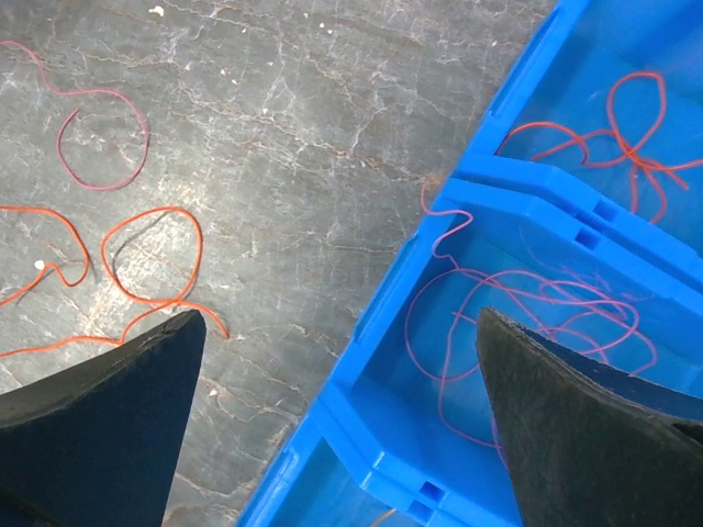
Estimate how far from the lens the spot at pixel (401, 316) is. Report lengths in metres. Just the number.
0.335

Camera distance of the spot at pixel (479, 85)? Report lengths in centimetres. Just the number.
33.5

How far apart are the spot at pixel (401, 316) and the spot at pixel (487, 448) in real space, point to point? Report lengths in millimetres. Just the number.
110

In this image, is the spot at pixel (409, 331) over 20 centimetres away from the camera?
yep

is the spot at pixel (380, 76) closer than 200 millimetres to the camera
nope

